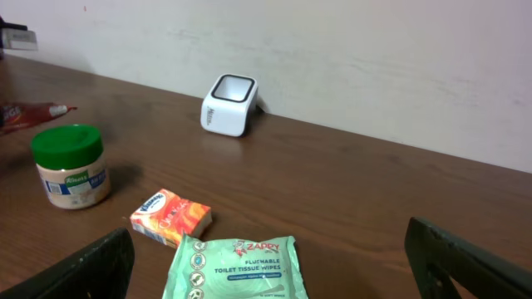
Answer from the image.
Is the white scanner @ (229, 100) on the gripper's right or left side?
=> Pretty sure it's left.
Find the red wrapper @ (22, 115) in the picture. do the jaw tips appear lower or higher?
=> The jaw tips are lower in the picture.
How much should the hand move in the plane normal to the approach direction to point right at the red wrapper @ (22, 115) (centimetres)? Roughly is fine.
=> Shift 30 cm left and 3 cm down.
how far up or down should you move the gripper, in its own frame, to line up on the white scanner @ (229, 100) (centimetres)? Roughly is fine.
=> Move the gripper 6 cm down.
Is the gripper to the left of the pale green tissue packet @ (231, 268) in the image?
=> nope
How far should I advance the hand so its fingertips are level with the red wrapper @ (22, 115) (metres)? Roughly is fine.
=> The red wrapper @ (22, 115) is 0.25 m ahead.
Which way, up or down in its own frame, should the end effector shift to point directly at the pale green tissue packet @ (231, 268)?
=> The gripper should go down.
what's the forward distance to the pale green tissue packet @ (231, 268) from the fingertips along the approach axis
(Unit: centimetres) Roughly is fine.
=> Close to 10 cm.
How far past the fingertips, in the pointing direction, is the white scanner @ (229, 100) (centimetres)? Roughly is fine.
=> Still 42 cm.
